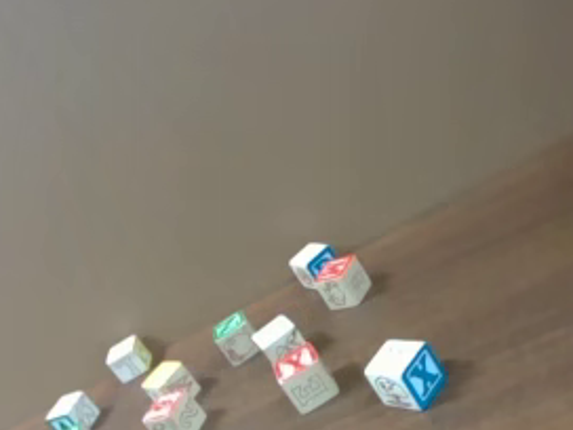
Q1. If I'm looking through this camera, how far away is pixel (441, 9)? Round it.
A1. roughly 56cm

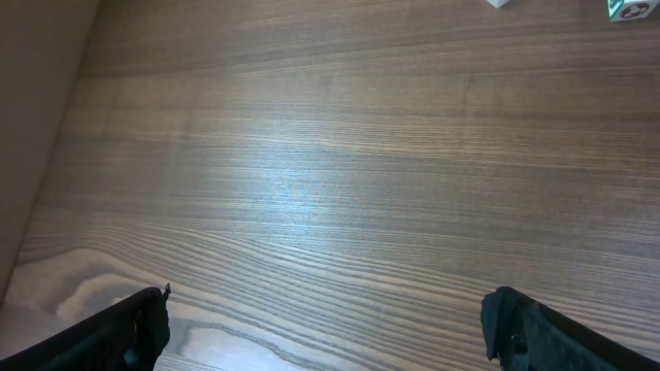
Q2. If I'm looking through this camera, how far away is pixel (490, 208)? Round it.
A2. roughly 34cm

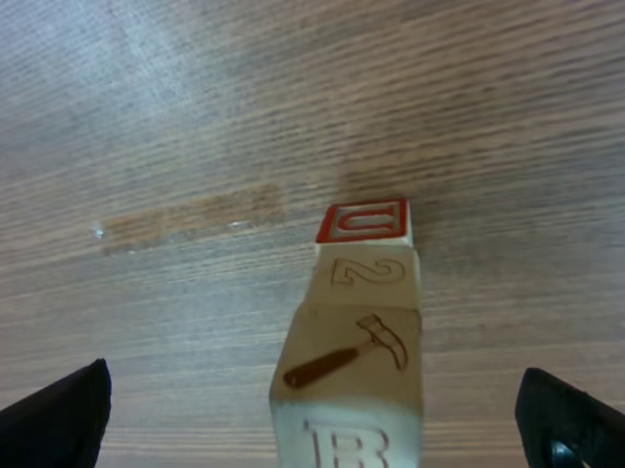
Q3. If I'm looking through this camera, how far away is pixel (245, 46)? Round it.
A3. roughly 14cm

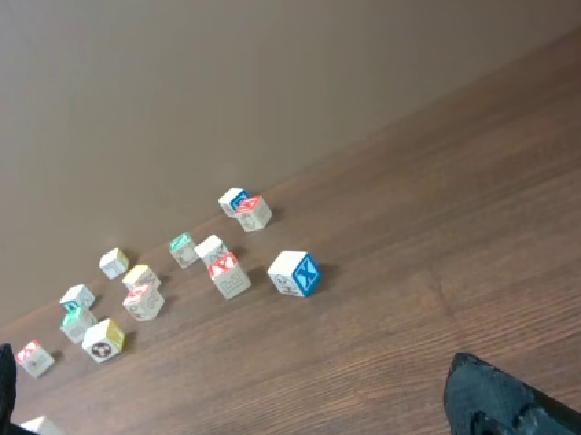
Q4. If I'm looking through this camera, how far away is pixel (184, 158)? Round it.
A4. roughly 60cm

